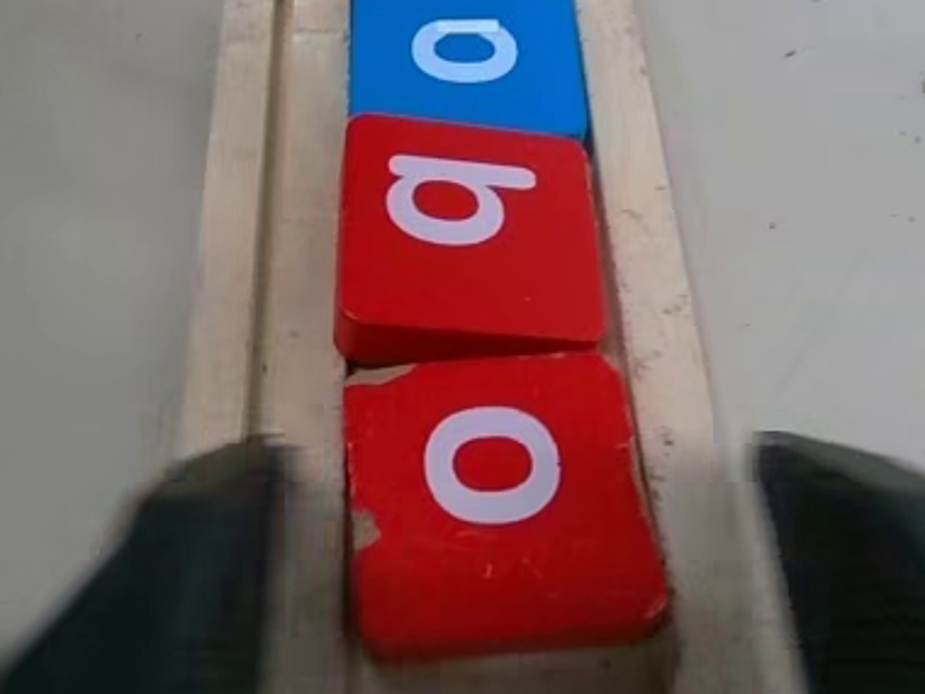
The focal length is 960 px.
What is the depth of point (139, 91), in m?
0.140
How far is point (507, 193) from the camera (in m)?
0.115
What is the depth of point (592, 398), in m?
0.102
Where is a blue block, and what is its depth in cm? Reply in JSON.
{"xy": [514, 79], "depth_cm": 12.7}
